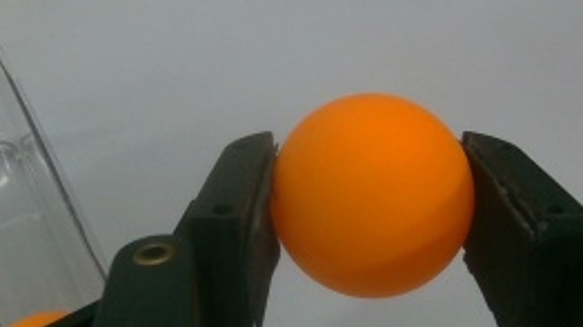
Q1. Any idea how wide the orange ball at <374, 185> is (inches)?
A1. My estimate is 1.4 inches.

